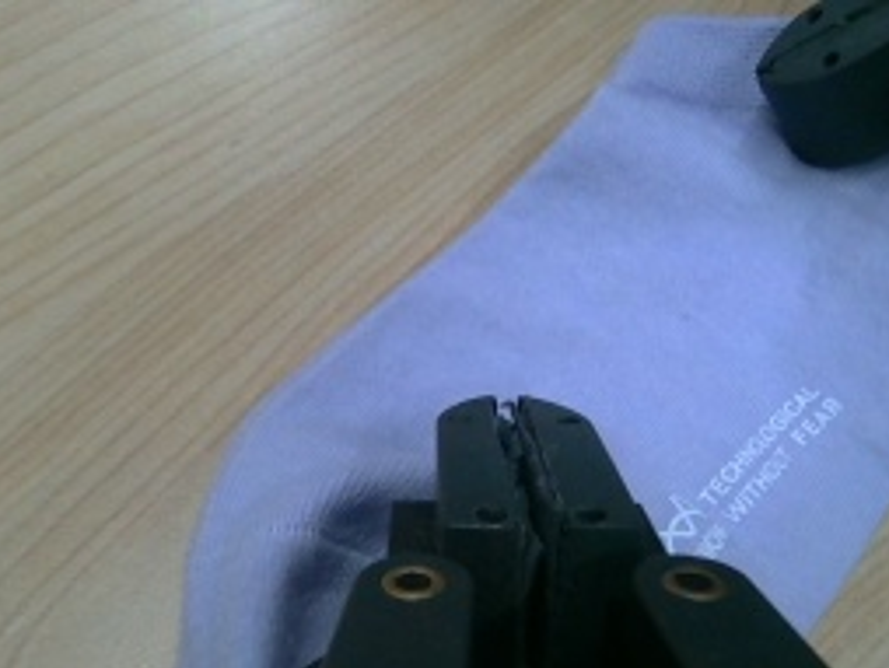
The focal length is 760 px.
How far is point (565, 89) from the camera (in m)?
0.16
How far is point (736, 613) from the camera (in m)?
0.06
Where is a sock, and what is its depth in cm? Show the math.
Pixel: (764, 306)
Edges: (483, 221), (837, 584)
Apparent span = sqrt((837 - 483)^2 + (584 - 221)^2) = 507 px
Real span ≈ 8.3 cm
Distance from the camera = focal length * real span / apparent span = 760 * 8.3 / 507 = 12.4 cm
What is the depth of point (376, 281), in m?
0.14
